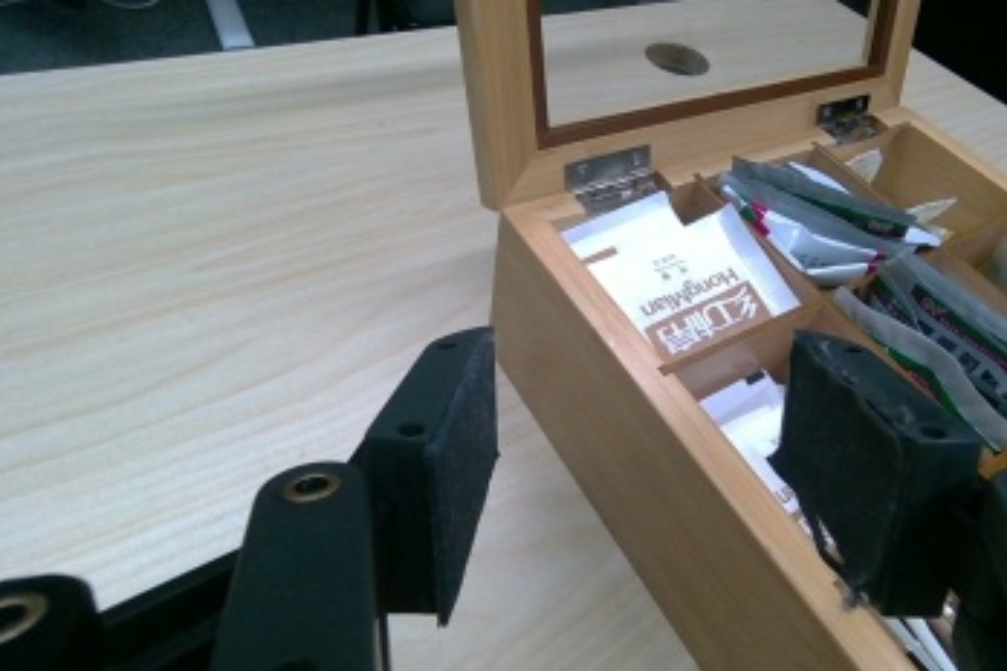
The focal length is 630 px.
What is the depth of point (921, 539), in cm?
7.4
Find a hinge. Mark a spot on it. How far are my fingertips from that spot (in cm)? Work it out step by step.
Where the fingertips would meet: at (643, 388), depth ~ 11.4 cm
Hinge: at (609, 180), depth ~ 23.0 cm
Forward = object depth - fingertip depth = 23.0 - 11.4 = 11.6 cm
Right of the fingertips ~ -0.3 cm
Down from the fingertips ~ -6.8 cm
Straight-line distance = sqrt(forward**2 + right**2 + down**2) = sqrt(11.6**2 + (-0.3)**2 + (-6.8)**2) = 13.4 cm
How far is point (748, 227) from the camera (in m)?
0.23
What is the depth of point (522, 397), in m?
0.25
